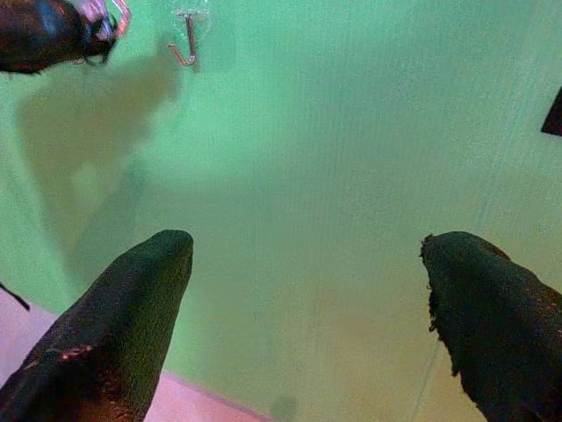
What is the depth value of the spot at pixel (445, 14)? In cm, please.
Approx. 14.6 cm
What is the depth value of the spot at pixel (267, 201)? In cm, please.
Approx. 22.1 cm
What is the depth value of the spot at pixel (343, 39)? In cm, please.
Approx. 16.6 cm
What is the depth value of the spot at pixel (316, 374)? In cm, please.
Approx. 26.7 cm
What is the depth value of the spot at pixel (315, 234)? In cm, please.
Approx. 21.7 cm
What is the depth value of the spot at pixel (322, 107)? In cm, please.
Approx. 18.3 cm
